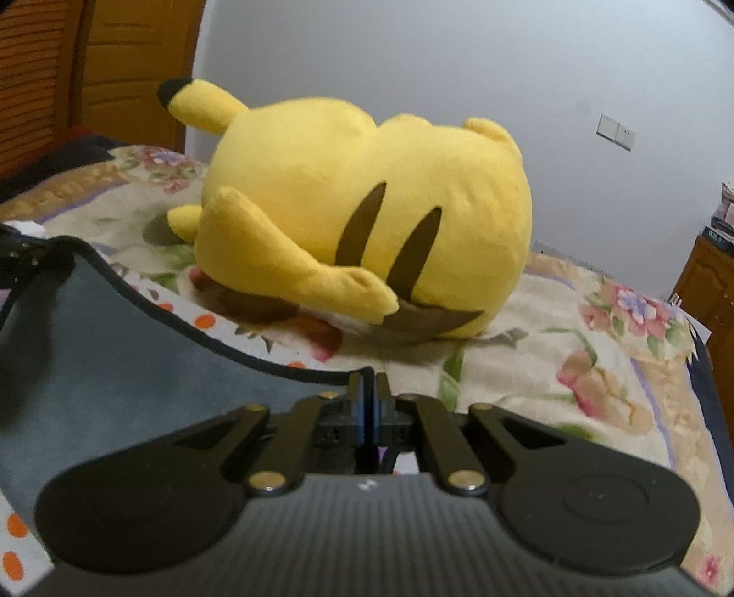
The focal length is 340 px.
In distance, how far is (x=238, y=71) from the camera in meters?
1.286

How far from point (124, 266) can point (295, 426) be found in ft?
1.388

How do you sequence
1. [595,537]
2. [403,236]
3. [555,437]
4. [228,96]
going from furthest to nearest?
[228,96], [403,236], [555,437], [595,537]

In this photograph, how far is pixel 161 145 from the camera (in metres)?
1.361

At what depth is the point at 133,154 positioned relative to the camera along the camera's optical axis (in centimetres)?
62.9

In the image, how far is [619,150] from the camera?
0.980 meters

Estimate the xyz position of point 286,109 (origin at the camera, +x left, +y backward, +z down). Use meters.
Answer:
(0.092, -0.333, -0.217)

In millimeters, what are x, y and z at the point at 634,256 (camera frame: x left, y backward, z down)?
(-1165, -1145, -195)

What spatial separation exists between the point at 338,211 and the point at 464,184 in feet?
0.396

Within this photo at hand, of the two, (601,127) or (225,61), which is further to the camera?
(225,61)

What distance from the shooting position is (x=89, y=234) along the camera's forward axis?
399 mm

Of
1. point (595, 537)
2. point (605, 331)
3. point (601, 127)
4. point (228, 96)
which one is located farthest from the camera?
point (601, 127)

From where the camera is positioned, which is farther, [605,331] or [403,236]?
[605,331]

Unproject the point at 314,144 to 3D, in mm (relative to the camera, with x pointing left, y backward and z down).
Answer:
(55, -316, -159)

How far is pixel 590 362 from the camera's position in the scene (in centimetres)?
38.8

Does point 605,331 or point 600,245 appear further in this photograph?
point 600,245

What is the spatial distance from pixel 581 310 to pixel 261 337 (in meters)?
0.513

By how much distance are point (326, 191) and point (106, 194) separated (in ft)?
1.641

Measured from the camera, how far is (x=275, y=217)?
0.314 meters

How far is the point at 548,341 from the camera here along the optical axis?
0.410 meters

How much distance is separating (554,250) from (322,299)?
4.269 ft

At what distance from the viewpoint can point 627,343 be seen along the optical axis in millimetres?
461

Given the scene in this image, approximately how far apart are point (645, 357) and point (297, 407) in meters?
0.605
